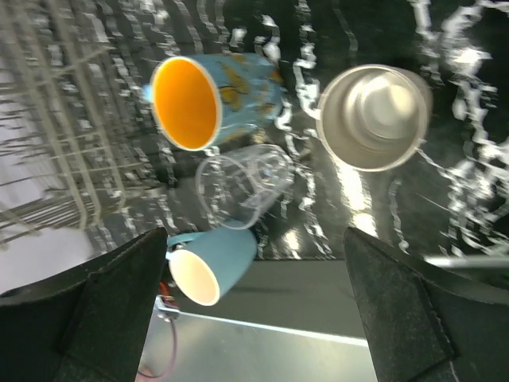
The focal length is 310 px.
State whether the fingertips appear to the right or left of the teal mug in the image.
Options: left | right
right
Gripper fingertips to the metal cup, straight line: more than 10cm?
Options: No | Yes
Yes
